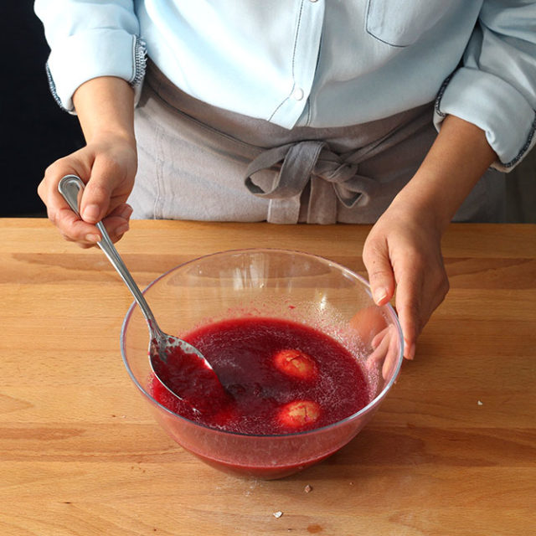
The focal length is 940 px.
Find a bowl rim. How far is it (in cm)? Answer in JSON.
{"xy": [268, 435], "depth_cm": 67.9}
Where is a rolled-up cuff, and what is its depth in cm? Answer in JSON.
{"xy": [95, 62], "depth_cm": 95.8}
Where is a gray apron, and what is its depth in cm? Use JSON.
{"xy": [280, 165], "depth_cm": 105.1}
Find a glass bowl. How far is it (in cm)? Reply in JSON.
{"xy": [274, 299], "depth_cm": 89.9}
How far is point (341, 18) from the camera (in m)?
0.927
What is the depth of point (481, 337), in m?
0.898
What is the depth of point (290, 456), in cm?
71.7
